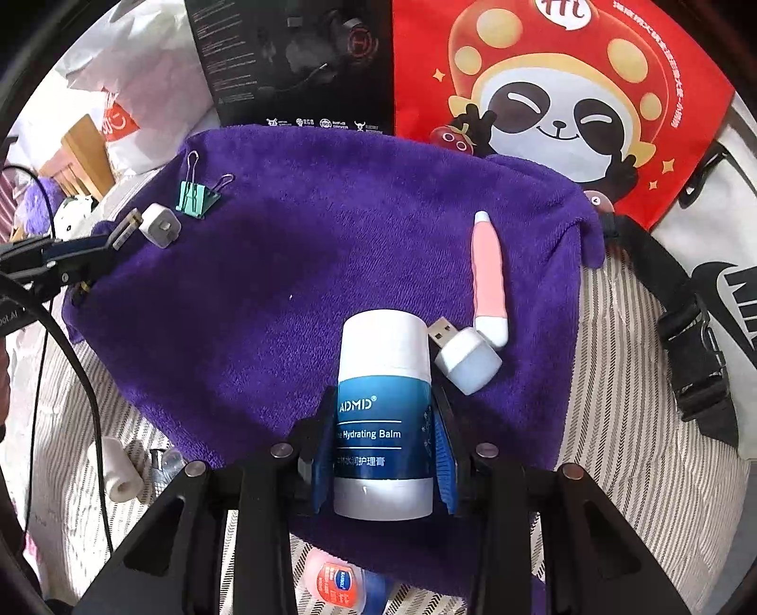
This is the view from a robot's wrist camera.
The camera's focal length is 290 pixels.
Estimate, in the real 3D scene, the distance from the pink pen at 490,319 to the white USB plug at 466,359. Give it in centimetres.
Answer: 2.9 centimeters.
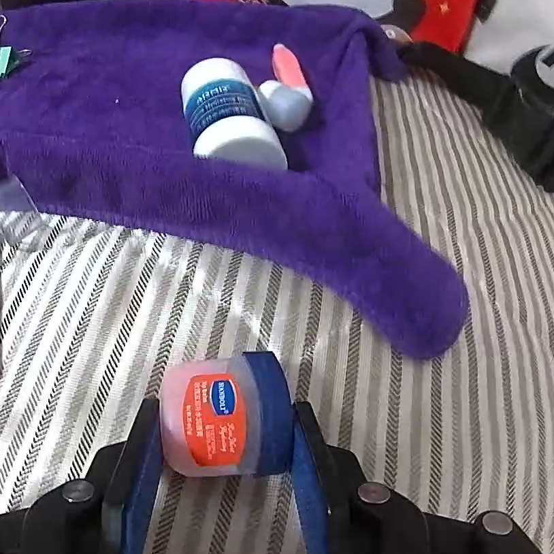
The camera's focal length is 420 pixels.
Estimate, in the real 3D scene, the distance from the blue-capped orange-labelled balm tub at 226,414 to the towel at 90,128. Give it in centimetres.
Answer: 17.6 centimeters.
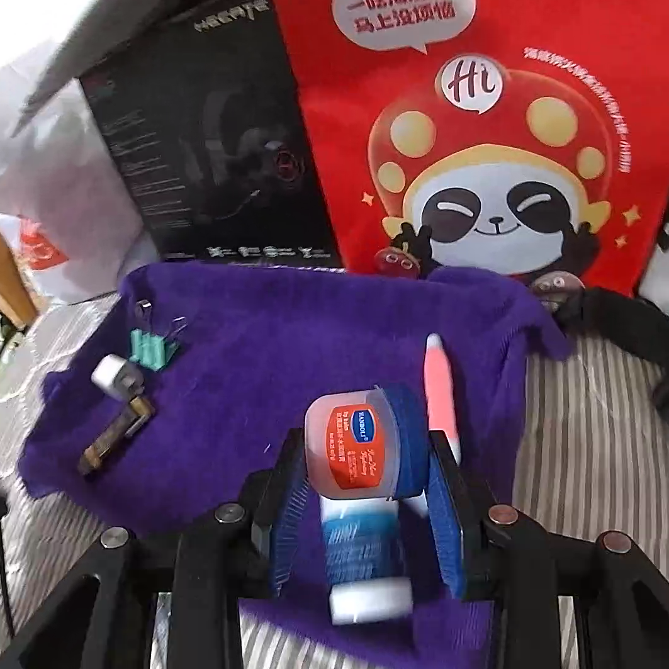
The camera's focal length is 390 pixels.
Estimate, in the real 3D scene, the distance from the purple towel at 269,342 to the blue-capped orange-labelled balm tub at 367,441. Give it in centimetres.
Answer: 18.5 centimeters.
